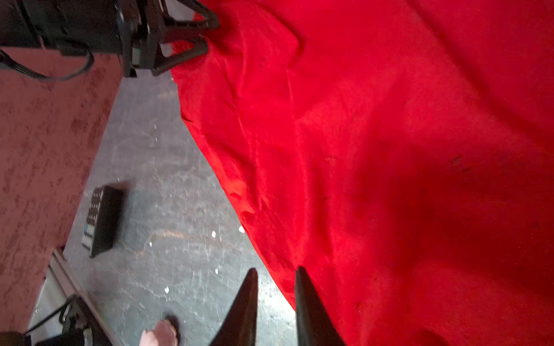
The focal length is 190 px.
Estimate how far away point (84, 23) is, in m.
0.160
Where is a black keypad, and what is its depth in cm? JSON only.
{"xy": [101, 221], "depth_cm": 36.5}
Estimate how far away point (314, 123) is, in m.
0.192
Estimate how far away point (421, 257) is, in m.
0.142
